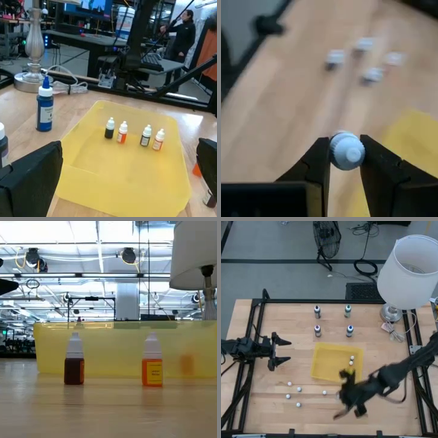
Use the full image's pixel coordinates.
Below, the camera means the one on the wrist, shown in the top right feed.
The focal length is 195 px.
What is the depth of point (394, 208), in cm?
6.0
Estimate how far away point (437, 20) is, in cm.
46.5
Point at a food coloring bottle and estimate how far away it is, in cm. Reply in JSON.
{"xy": [346, 150], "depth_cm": 8.7}
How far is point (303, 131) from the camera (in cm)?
30.3
